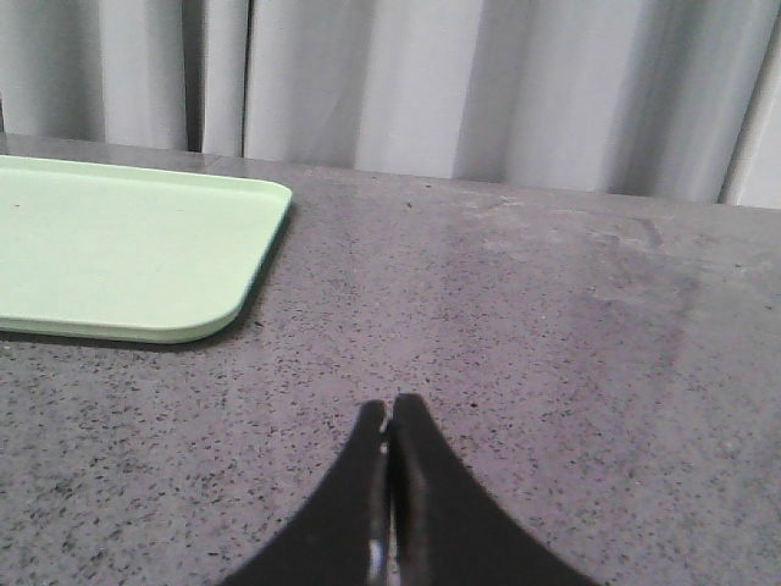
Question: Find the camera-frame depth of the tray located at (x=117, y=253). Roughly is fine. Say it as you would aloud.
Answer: thirty-nine centimetres

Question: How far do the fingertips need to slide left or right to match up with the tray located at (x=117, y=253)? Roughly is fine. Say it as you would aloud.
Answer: left eighteen centimetres

